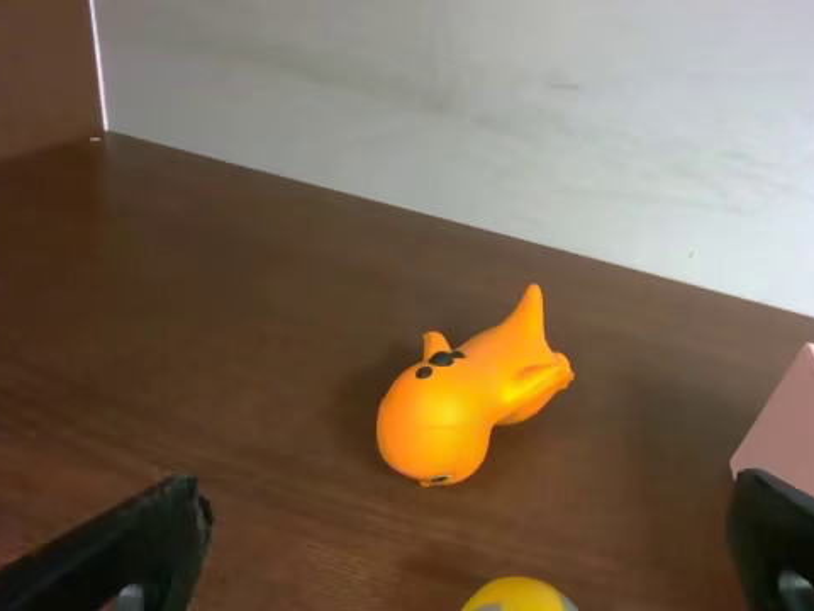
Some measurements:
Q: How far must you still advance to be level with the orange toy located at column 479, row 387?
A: 17.8 cm more.
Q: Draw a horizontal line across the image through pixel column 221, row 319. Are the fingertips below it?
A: Yes.
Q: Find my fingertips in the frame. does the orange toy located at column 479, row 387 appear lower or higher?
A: In the frame, the orange toy located at column 479, row 387 appears higher than the fingertips.
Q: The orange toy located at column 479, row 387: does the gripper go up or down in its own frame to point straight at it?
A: It's down.
